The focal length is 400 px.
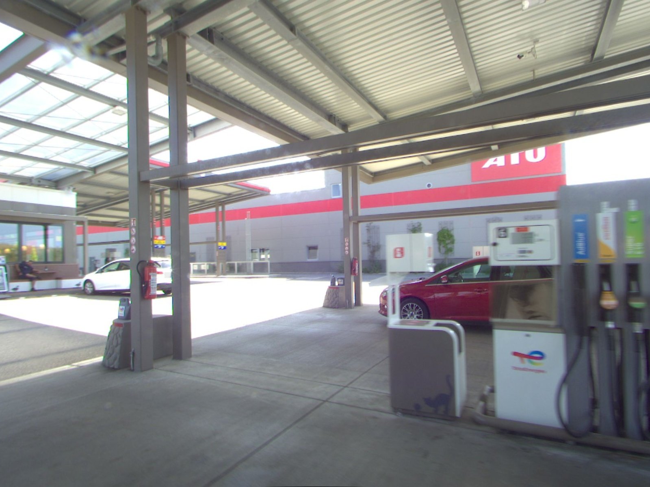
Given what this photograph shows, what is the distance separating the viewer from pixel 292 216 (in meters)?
35.7

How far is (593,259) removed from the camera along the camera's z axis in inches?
123

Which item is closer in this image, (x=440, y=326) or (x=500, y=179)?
(x=440, y=326)

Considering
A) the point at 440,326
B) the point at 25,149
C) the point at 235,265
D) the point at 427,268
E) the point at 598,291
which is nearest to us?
the point at 598,291

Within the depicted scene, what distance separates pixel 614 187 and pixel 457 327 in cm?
580

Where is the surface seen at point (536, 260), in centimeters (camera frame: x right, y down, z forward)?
(172, 13, 330)

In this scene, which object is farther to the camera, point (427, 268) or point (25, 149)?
point (25, 149)

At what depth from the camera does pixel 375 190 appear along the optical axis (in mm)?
32238

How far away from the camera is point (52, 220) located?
58.3 feet

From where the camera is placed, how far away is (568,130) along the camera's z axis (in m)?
3.65

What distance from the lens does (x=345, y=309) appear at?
11267 mm

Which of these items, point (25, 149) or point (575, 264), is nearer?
point (575, 264)

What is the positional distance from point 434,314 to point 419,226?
2331cm

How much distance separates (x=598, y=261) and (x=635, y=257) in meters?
0.24

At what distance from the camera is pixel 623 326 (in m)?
3.03

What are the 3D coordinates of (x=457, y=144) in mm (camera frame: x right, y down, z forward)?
(1338, -962, 4090)

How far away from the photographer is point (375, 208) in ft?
106

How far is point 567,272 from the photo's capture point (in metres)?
3.19

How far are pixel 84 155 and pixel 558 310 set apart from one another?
17.0 metres

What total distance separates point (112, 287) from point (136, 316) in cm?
1197

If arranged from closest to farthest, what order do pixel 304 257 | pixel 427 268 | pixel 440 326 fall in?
1. pixel 427 268
2. pixel 440 326
3. pixel 304 257

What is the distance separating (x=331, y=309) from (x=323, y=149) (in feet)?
25.8

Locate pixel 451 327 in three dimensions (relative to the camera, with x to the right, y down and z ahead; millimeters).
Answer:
(2687, 1708, 8505)
